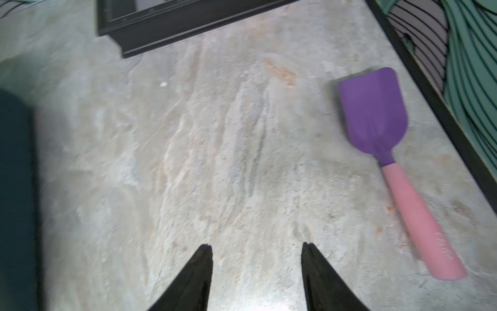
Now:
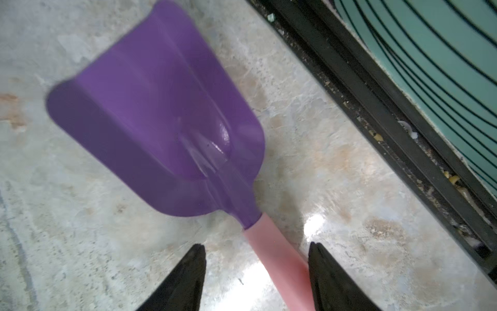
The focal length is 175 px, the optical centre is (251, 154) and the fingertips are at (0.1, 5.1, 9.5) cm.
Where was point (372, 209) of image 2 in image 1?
[456, 194]
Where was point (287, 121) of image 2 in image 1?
[417, 130]
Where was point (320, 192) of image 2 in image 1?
[426, 172]
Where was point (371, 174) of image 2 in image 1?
[459, 175]
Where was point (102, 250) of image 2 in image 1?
[301, 149]
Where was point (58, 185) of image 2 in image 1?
[295, 113]
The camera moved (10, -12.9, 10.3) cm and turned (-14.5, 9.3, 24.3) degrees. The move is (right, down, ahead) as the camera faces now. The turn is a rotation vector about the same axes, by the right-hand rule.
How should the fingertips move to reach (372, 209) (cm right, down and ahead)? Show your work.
Match in image 1: (456, 194)
Lens distortion: small
Corrected for the turn = (456, 194) rotated by (14.5, -9.3, -24.3) degrees = (394, 76)
Shift in y = 76 − 209 = -133 px
Pixels from centre = 76 − 154 = -78 px
Depth = (focal length × move down − pixels from centre × move ahead) ÷ shift = (175 × (-12.9) − (-78) × 10.3) ÷ (-133) = (-2257.5 − (-803.4)) ÷ (-133) = -1454.1 ÷ (-133) = 10.9 cm
Right of the camera ≈ 7.5 cm
Down from the camera ≈ 3.2 cm
Offset = (right, down, depth) − fingertips = (7.5, 3.2, 10.9) − (0.1, 5.1, 9.5) = (7.4, -1.9, 1.4) cm
Between the fingers? no
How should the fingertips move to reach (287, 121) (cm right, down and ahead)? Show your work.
Match in image 1: (417, 130)
Lens distortion: small
Corrected for the turn = (417, 130) rotated by (14.5, -9.3, -24.3) degrees = (353, 28)
Shift in y = 28 − 121 = -93 px
Pixels from centre = 28 − 154 = -126 px
Depth = (focal length × move down − pixels from centre × move ahead) ÷ shift = (175 × (-12.9) − (-126) × 10.3) ÷ (-93) = (-2257.5 − (-1297.8)) ÷ (-93) = -959.7 ÷ (-93) = 10.3 cm
Right of the camera ≈ 2.2 cm
Down from the camera ≈ -1.8 cm
Offset = (right, down, depth) − fingertips = (2.2, -1.8, 10.3) − (0.1, 5.1, 9.5) = (2.1, -6.9, 0.8) cm
Between the fingers? no
